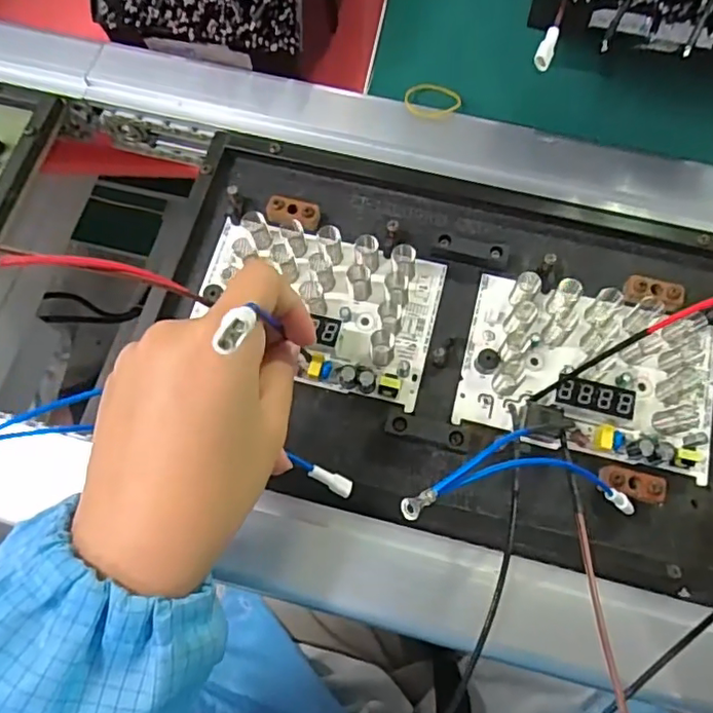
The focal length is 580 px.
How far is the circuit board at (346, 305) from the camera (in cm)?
33.3
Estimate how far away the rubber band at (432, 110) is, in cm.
38.7
